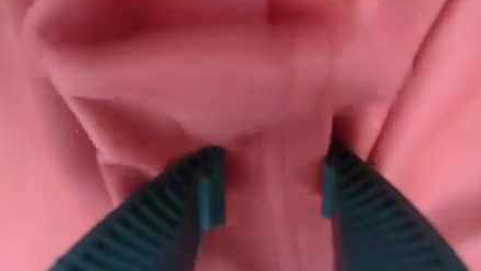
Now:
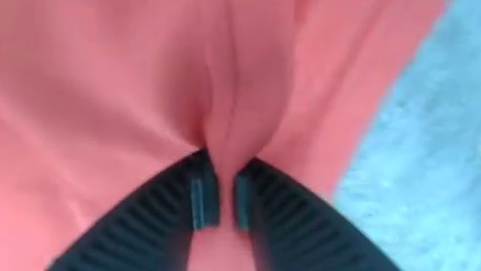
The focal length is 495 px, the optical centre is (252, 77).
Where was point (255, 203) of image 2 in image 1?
on the gripper
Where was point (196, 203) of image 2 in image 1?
on the gripper
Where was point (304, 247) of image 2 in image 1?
on the gripper
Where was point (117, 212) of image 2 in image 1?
on the gripper
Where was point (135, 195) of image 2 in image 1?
on the gripper
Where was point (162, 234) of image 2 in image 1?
on the gripper
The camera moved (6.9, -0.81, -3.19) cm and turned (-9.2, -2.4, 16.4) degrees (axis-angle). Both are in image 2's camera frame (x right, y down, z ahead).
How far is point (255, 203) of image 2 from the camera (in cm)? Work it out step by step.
Same point in image 1: it moves with the camera, so can't triangulate
Estimated depth ≈ 11.4 cm
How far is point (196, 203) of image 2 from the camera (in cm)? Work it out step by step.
Same point in image 1: it moves with the camera, so can't triangulate
Estimated depth ≈ 11.6 cm
